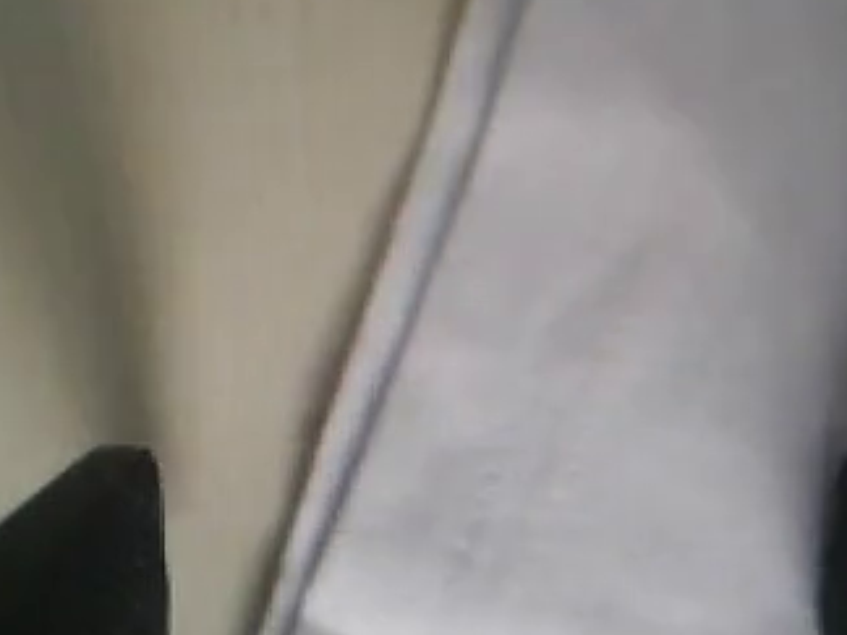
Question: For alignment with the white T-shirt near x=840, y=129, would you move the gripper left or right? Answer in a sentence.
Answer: Relative to the gripper, the white T-shirt near x=840, y=129 is on the right.

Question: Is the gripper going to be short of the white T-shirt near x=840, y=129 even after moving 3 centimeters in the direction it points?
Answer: no

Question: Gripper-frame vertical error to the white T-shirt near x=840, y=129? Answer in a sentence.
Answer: The up/down offset of the white T-shirt near x=840, y=129 from the tool axis, in the gripper's frame, is 3.3 centimeters up.

